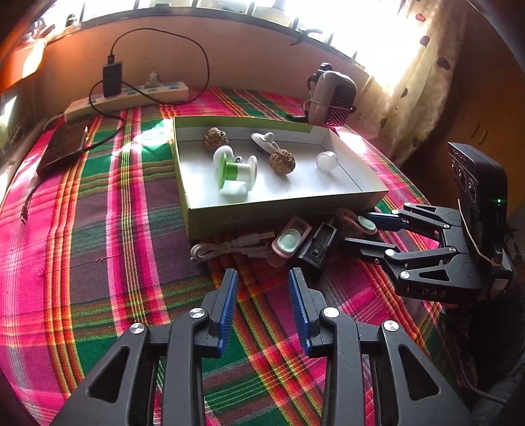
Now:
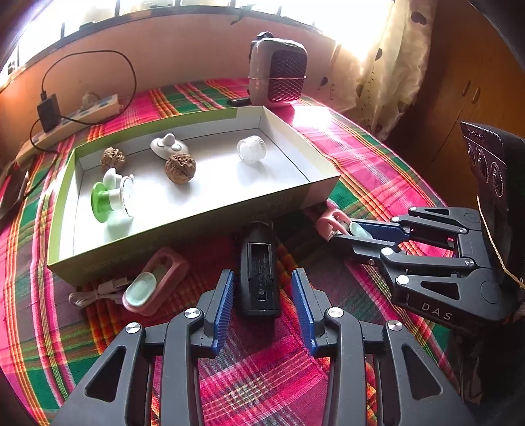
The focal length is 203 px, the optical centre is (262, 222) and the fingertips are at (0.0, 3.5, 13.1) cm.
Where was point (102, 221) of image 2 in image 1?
[220, 188]
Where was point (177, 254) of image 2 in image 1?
[306, 221]
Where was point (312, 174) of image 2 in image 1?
[365, 187]
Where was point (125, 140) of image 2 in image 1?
[221, 126]
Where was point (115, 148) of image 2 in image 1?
[221, 130]
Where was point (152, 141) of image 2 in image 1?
[251, 134]
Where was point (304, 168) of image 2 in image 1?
[359, 182]
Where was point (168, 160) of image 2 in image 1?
[275, 153]
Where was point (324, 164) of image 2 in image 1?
[375, 181]
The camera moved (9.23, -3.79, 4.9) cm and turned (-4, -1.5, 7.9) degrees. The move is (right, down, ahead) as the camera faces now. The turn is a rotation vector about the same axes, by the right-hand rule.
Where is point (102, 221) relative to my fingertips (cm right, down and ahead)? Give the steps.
Same point in image 1: (220, 188)
Lens distortion: too large to triangulate
Depth by eye ~ 12.6 cm
Right of the camera ~ -12.8 cm
Down from the camera ~ -0.1 cm
From the fingertips = (right, down, depth) - fingertips = (-12.8, -0.1, 12.6) - (0.0, 3.5, 13.1) = (-12.8, -3.6, -0.5) cm
Between the fingers? no
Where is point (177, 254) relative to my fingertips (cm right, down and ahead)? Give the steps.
Same point in image 1: (306, 221)
Lens distortion: small
With the camera's turn undone = (306, 221) rotated by (4, 1.5, -7.9) degrees = (310, 200)
Parallax in x = 310 - 177 = 133 px
Pixels from centre = 310 - 262 = 48 px
Depth = (focal length * move right - pixels from centre * move ahead) / parallax = (203 * 9.23 - 48 * 4.9) / 133 = (1873.69 - 235.2) / 133 = 1638.49 / 133 = 12.3 cm
Right of the camera ~ -5.6 cm
Down from the camera ~ 2.1 cm
From the fingertips = (right, down, depth) - fingertips = (-5.6, 2.1, 12.3) - (0.0, 3.5, 13.1) = (-5.6, -1.4, -0.8) cm
Between the fingers? no
